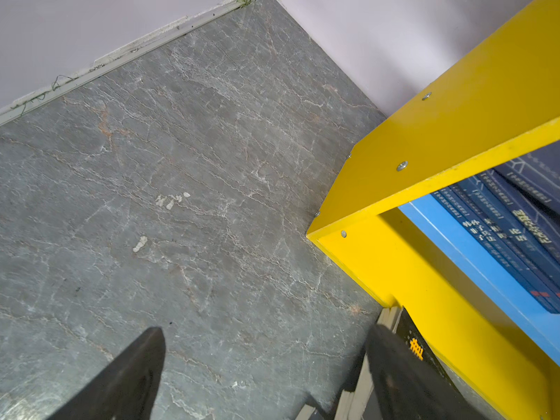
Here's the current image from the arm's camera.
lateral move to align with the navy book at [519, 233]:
right by 20.9 centimetres
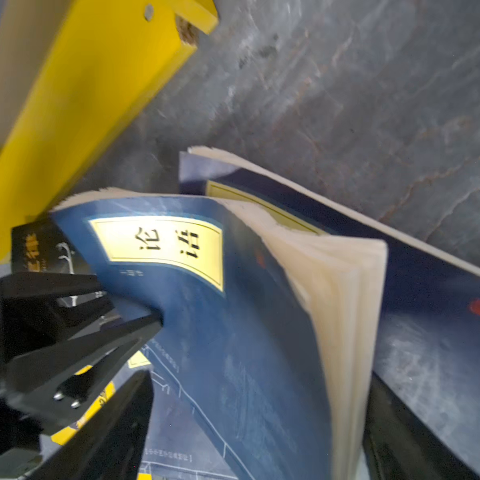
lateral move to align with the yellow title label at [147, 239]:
left by 5.8 centimetres
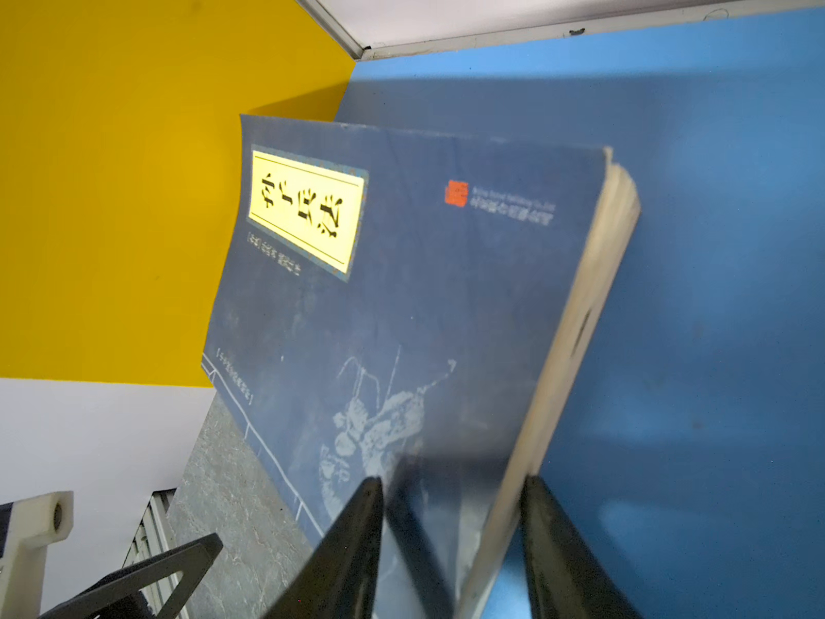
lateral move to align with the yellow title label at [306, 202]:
left by 5.5 centimetres
